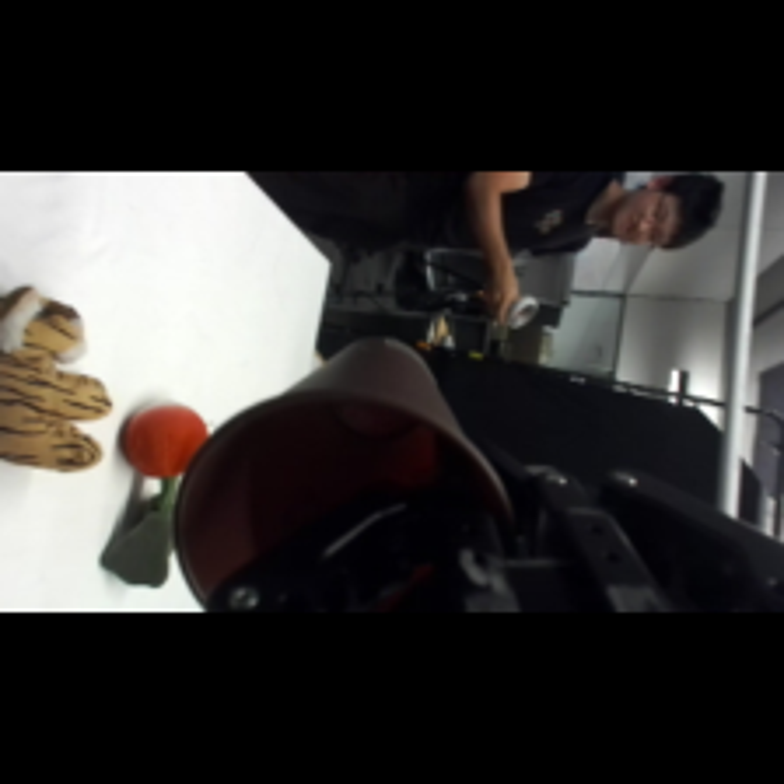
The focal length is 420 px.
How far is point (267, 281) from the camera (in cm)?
62.8
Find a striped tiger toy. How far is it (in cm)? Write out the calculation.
Location: (40, 404)
Opposite edges: (55, 467), (56, 302)
Size in pixels = √((56 − 55)² + (467 − 302)²) = 165 px
Actual size ≈ 12.2 cm
Distance from the camera = focal length × actual size ÷ size in pixels = 420 × 12.2 ÷ 165 = 31.1 cm
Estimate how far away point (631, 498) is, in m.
0.12
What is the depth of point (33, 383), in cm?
30.0
